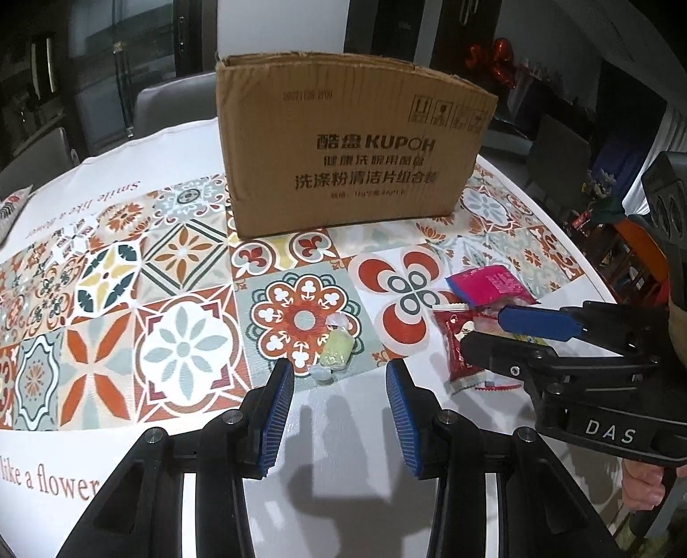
the surface at x=194, y=302 depth (centimetres) ... 19
the surface at x=379, y=160 range from camera (centimetres) ... 21
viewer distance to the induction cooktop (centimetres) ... induction cooktop not found
green candy position in the image ... x=337, y=355
